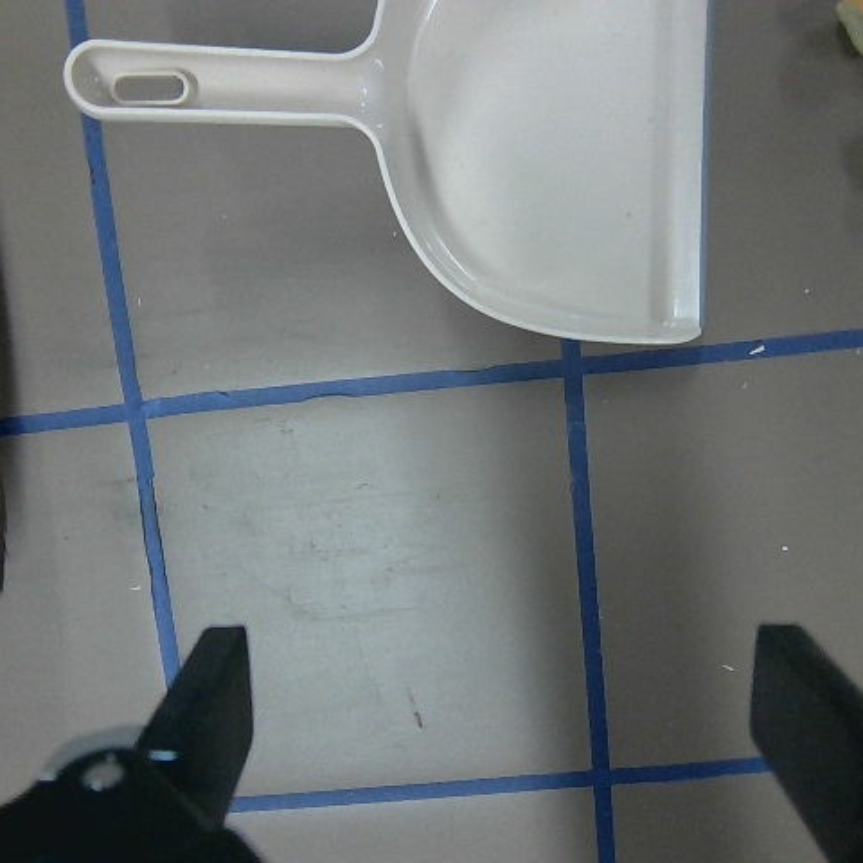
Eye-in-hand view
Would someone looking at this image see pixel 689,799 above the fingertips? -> no
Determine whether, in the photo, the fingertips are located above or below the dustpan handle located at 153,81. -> below
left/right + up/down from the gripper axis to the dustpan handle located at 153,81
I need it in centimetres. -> 13.9 cm left; 14.2 cm up
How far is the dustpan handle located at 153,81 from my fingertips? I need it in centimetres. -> approx 30.1 cm
